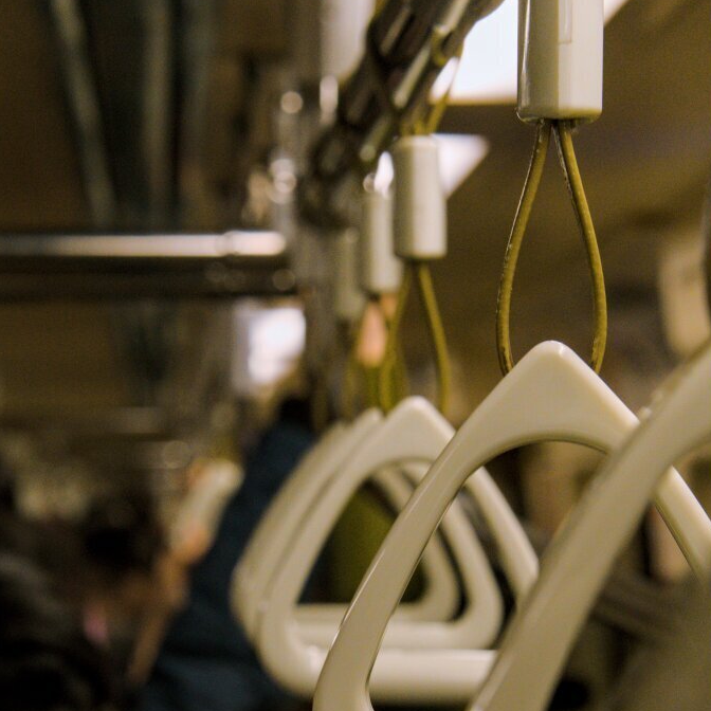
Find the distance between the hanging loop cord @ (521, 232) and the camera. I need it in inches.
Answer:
26.8
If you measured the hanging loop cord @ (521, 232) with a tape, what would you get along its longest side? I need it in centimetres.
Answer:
8.9
